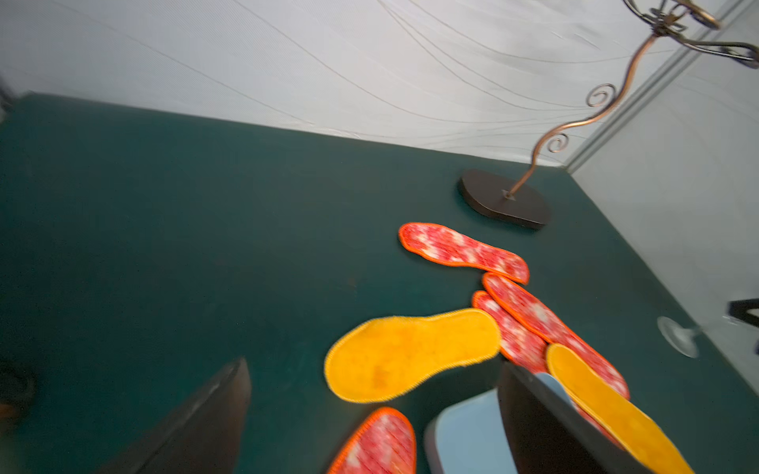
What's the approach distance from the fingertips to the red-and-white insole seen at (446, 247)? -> Approximately 0.314 m.
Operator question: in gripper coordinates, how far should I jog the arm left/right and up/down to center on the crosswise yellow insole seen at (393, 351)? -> 0.022 m to the right, then 0.171 m down.
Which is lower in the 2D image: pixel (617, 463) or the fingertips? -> Pixel (617, 463).
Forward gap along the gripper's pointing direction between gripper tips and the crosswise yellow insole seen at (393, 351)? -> Approximately 0.155 m.
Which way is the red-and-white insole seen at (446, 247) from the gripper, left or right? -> Right.
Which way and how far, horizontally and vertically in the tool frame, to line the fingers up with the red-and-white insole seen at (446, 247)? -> 0.117 m to the right, then 0.133 m down.
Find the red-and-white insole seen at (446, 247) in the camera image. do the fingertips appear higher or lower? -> Lower.
